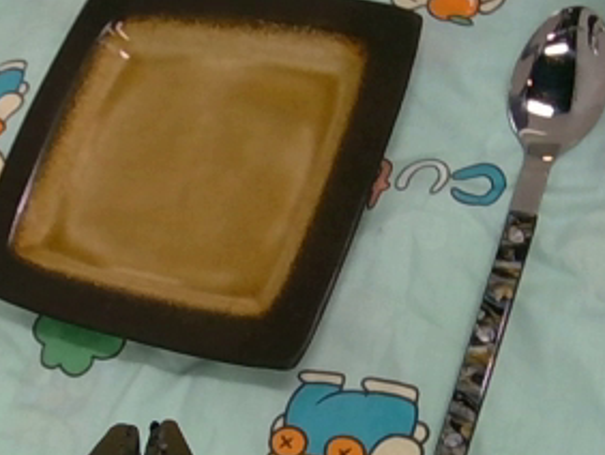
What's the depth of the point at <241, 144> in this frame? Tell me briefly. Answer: The camera is 17.3 inches from the point at <241, 144>.
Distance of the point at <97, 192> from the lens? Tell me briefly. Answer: It's roughly 17.6 inches from the lens.
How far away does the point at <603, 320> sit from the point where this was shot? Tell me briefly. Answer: Depth: 14.2 inches.
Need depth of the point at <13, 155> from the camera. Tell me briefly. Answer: Around 17.7 inches.
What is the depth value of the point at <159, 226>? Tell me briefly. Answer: The depth is 16.8 inches.
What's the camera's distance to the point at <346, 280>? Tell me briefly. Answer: 15.5 inches from the camera.
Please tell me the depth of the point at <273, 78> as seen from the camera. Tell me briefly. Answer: I'd estimate 17.8 inches.
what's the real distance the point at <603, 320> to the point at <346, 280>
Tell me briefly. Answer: I get 4.2 inches.
